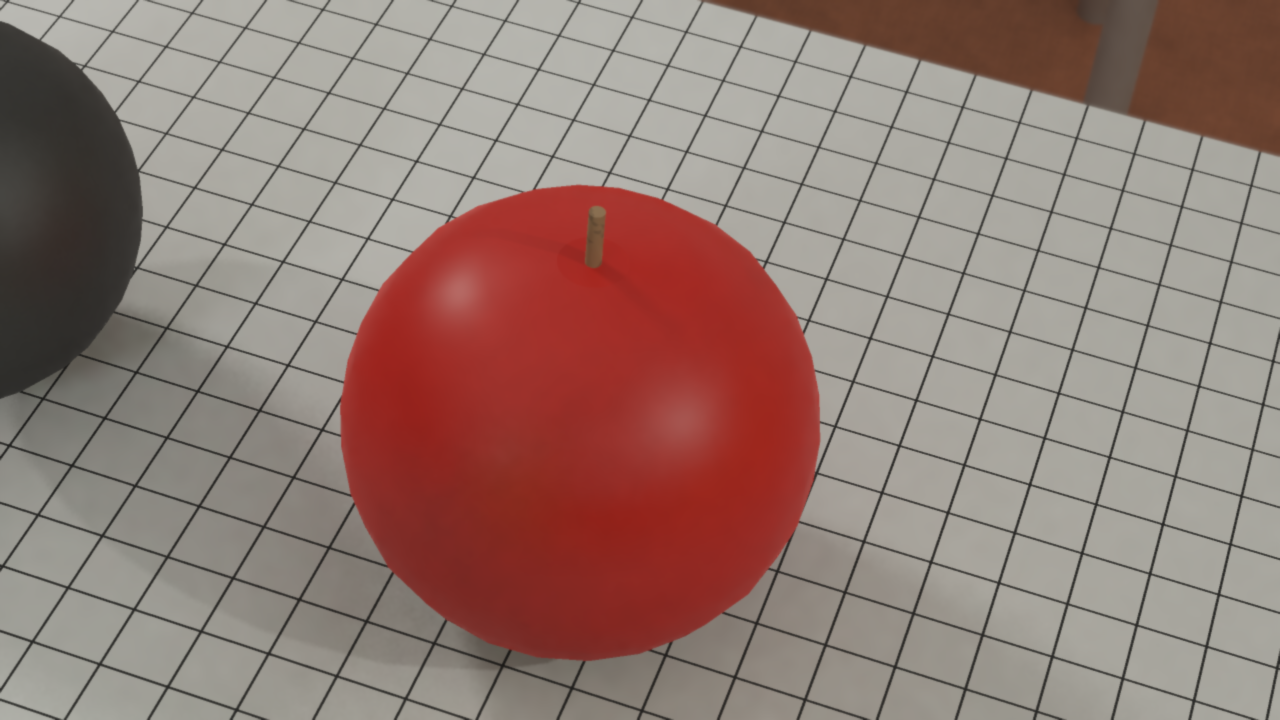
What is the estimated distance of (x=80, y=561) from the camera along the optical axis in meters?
0.415

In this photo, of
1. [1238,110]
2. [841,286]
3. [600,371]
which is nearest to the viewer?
[600,371]

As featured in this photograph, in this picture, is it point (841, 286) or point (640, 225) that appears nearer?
point (640, 225)

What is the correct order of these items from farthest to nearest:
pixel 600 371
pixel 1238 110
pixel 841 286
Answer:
pixel 1238 110 → pixel 841 286 → pixel 600 371

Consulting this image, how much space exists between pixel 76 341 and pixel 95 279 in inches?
0.50

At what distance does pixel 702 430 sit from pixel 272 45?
0.184 m

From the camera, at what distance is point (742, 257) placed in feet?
1.271

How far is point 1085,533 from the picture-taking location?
435 millimetres

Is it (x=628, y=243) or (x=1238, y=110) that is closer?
(x=628, y=243)

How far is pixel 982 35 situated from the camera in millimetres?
1932

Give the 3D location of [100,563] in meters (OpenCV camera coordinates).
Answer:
(-0.089, 0.034, 0.415)

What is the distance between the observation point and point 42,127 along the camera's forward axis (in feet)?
1.315

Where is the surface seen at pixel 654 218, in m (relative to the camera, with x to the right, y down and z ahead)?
(0.002, -0.022, 0.383)

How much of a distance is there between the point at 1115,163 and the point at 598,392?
0.181 metres

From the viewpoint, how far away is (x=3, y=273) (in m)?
0.396

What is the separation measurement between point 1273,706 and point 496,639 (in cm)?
13.0

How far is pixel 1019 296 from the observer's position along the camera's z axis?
1.558ft

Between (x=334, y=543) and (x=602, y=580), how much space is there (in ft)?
0.234

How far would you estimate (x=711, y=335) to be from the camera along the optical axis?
1.212 ft

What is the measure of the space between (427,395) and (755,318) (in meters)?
0.051

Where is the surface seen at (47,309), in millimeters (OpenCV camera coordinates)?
(-96, -8, 405)

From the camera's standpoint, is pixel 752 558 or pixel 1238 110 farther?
pixel 1238 110

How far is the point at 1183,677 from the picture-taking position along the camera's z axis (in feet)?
1.359
